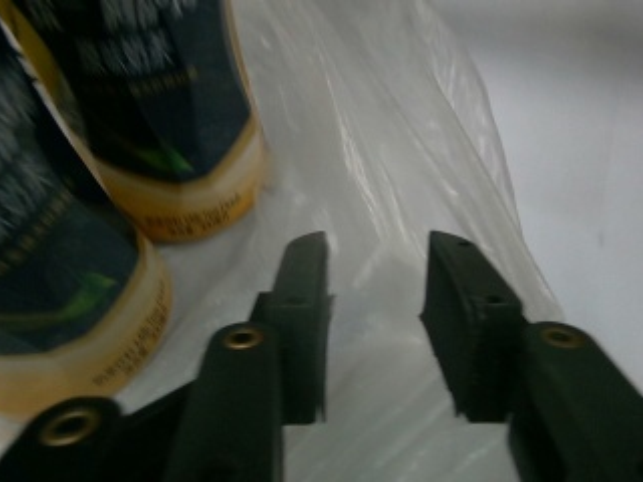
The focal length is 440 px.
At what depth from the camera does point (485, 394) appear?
0.075m

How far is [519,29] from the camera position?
22.4 centimetres

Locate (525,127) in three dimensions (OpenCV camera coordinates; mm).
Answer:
(90, -50, 188)

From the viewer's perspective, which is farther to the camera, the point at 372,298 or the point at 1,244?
the point at 372,298

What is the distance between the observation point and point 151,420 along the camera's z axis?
0.064 meters

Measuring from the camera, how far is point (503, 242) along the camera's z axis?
0.158 meters

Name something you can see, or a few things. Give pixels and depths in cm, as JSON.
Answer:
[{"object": "bottle bases", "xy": [181, 121], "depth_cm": 11.5}]

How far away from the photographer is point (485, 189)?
170 mm

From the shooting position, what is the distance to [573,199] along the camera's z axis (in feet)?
0.551

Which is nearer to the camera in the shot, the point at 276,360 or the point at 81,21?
the point at 276,360

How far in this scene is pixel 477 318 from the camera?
0.073 m

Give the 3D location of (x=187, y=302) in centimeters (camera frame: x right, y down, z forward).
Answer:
(-4.2, 2.0, 14.1)

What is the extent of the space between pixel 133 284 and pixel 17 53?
0.058m

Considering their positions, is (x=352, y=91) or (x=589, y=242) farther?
(x=352, y=91)

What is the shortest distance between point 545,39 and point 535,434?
222mm

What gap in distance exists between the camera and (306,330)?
7.5 centimetres

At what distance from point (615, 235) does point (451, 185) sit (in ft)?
0.209
